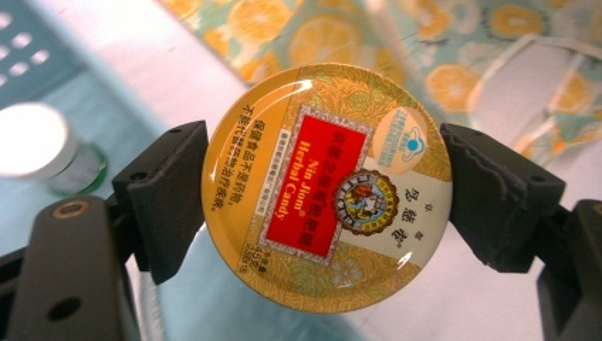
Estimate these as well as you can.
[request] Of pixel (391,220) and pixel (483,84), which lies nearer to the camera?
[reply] Pixel (391,220).
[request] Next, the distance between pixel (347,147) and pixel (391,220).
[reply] About 2.2 cm.
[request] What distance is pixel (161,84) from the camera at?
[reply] About 23.8 cm.
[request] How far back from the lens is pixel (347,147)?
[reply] About 7.8 cm.
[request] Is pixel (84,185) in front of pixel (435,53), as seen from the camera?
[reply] Yes.
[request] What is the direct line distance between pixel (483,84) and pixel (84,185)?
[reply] About 32.0 cm.
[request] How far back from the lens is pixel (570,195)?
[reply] About 25.2 cm.
